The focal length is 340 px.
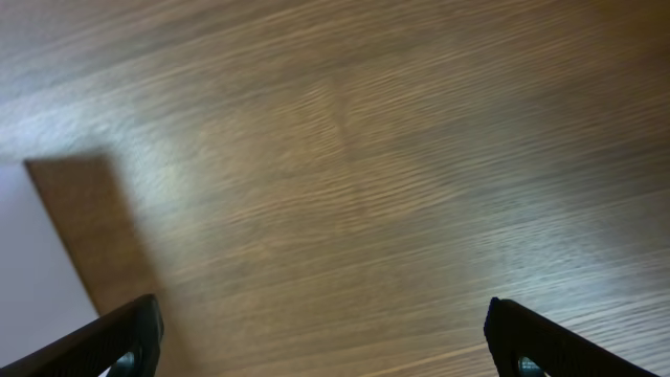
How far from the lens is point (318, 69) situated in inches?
8.34

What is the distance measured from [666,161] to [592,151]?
51mm

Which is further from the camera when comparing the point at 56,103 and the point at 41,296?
the point at 41,296

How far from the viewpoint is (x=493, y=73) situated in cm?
21.2

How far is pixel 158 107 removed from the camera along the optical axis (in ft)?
0.712

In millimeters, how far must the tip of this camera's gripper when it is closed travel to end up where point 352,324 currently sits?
173

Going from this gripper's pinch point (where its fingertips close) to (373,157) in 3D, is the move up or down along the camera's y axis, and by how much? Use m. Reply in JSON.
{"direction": "up", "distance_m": 0.054}

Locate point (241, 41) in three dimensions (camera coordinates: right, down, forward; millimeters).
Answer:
(-56, -90, 208)

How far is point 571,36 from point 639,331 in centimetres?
22.4

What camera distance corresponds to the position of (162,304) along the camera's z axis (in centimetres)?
25.0

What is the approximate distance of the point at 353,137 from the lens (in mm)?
221

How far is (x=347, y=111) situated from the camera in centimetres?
21.8

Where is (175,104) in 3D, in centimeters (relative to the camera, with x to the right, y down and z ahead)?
(-10.0, -5.3, 21.7)

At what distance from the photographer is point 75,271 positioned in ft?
0.801

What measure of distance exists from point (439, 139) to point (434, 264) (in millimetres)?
89

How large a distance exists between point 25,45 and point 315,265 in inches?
9.11

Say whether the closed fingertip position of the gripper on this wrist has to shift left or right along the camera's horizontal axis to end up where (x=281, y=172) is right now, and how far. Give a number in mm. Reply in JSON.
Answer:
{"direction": "left", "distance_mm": 34}

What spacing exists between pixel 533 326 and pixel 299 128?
6.83 inches

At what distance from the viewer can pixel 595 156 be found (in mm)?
224

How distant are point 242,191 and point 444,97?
14.6cm

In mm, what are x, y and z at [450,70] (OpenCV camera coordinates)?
(74, -73, 212)

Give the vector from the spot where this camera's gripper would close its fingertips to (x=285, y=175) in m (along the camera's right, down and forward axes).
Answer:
(-0.031, -0.043, 0.133)

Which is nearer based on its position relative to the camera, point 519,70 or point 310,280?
point 519,70

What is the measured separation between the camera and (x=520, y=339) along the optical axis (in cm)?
7.9
